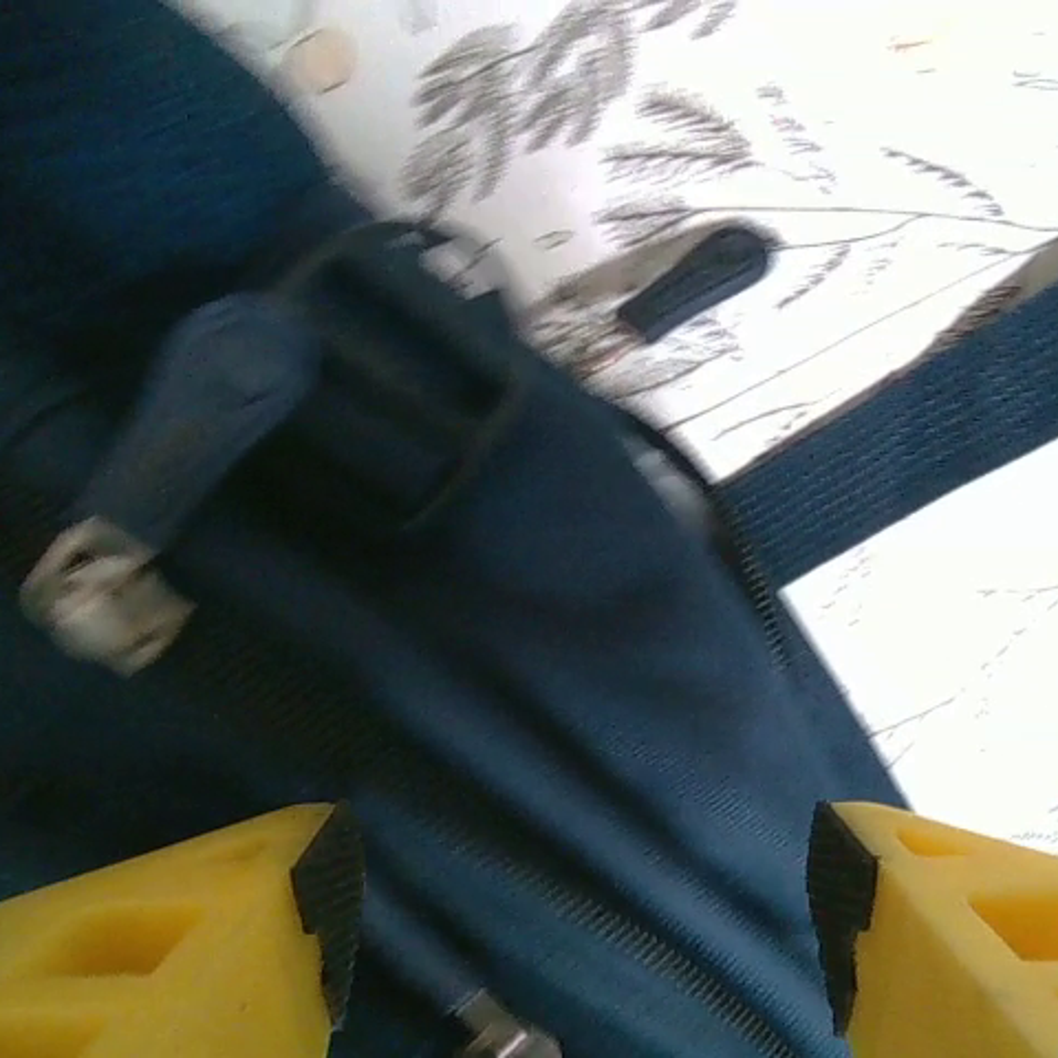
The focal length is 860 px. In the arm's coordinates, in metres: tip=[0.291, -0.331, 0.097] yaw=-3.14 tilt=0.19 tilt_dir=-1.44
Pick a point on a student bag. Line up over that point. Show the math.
Student bag: pixel (521, 664)
Where the gripper would land: (588, 748)
Gap right in the image ≈ -0.009 m
Gap up in the image ≈ 0.011 m
Image right, in the arm's axes = (cos(yaw), sin(yaw)) = (cos(-3.14), sin(-3.14)) = (-1.000, -0.002)
Image up, in the arm's axes = (-sin(yaw), cos(yaw)) = (0.002, -1.000)
Move = gap right × image right + gap up × image up = -0.009 × (-1.000, -0.002) + 0.011 × (0.002, -1.000) = (0.009, -0.011) m
Target = tip + move = (0.291, -0.331) + (0.009, -0.011) = (0.300, -0.342) m
Length of the move = √(0.009² + (-0.011)²) = 0.014 m
Already lined up (within 0.02 m)? 0.014 < 0.02, so yes
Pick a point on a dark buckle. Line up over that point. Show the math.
Dark buckle: pixel (397, 397)
Where the gripper would land: (588, 748)
Gap right in the image ≈ -0.022 m
Gap up in the image ≈ 0.046 m
Image right, in the arm's axes = (cos(yaw), sin(yaw)) = (cos(-3.14), sin(-3.14)) = (-1.000, -0.002)
Image up, in the arm's axes = (-sin(yaw), cos(yaw)) = (0.002, -1.000)
Move = gap right × image right + gap up × image up = -0.022 × (-1.000, -0.002) + 0.046 × (0.002, -1.000) = (0.022, -0.046) m
Target = tip + move = (0.291, -0.331) + (0.022, -0.046) = (0.313, -0.377) m
Length of the move = √(0.022² + (-0.046)²) = 0.051 m
Already lined up (within 0.02 m)? 0.051 ≥ 0.02, so no
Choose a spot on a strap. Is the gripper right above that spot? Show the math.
Strap: pixel (1003, 375)
Where the gripper would land: (588, 748)
Gap right in the image ≈ 0.073 m
Gap up in the image ≈ 0.043 m
Image right, in the arm's axes = (cos(yaw), sin(yaw)) = (cos(-3.14), sin(-3.14)) = (-1.000, -0.002)
Image up, in the arm's axes = (-sin(yaw), cos(yaw)) = (0.002, -1.000)
Move = gap right × image right + gap up × image up = 0.073 × (-1.000, -0.002) + 0.043 × (0.002, -1.000) = (-0.073, -0.043) m
Target = tip + move = (0.291, -0.331) + (-0.073, -0.043) = (0.218, -0.374) m
Length of the move = √((-0.073)² + (-0.043)²) = 0.085 m
Lined up (within 0.02 m)? 0.085 ≥ 0.02, so no
